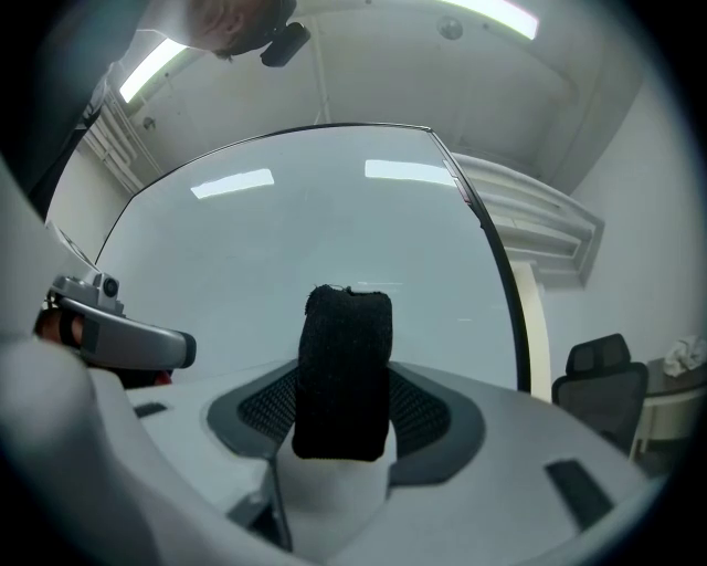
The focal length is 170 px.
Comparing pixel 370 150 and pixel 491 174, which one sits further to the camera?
pixel 491 174

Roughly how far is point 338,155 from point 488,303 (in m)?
0.303

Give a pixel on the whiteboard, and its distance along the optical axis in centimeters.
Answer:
[331,221], 18.4 centimeters

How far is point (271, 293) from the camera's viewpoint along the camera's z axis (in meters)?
0.153

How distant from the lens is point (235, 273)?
0.537 ft

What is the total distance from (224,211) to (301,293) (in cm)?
19.1

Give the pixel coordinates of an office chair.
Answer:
(602, 380)

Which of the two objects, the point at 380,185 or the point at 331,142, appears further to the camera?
the point at 331,142

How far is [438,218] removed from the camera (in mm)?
181

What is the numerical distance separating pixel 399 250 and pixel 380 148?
8.74 inches

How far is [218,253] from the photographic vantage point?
0.578 feet

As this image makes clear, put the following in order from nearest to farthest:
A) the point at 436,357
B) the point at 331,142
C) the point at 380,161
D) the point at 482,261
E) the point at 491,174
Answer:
the point at 436,357 → the point at 482,261 → the point at 380,161 → the point at 331,142 → the point at 491,174

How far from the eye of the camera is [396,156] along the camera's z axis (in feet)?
0.782

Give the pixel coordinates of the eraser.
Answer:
(345, 371)

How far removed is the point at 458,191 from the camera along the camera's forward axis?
20.1cm

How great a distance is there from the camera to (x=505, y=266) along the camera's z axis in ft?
0.499

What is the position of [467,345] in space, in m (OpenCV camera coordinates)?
(0.105, 0.057, 0.125)

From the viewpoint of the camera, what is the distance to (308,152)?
0.256 meters

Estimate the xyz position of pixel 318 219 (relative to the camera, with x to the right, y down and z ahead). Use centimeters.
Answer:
(-3.6, -7.2, 18.7)

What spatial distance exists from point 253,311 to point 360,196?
18.2 cm
